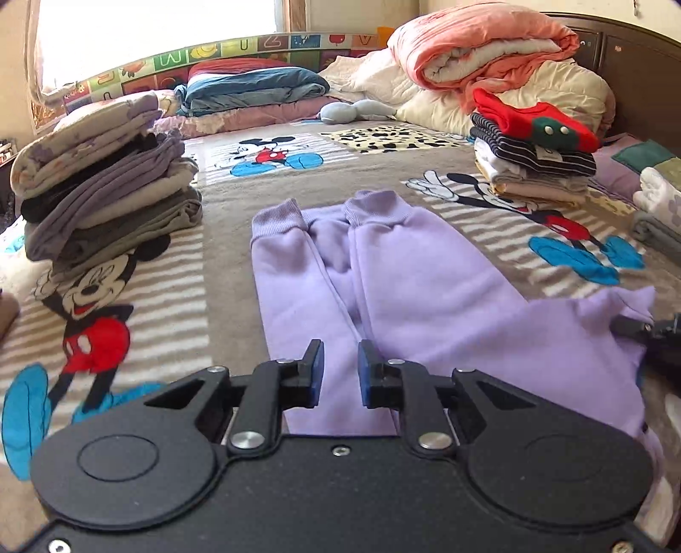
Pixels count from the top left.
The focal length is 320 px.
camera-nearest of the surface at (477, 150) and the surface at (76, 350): surface at (76, 350)
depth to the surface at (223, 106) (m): 0.98
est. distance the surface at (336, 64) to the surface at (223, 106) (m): 0.67
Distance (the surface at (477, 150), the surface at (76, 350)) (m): 0.68
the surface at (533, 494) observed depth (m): 0.04
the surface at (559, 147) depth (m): 0.39
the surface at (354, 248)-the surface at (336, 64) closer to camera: surface at (354, 248)
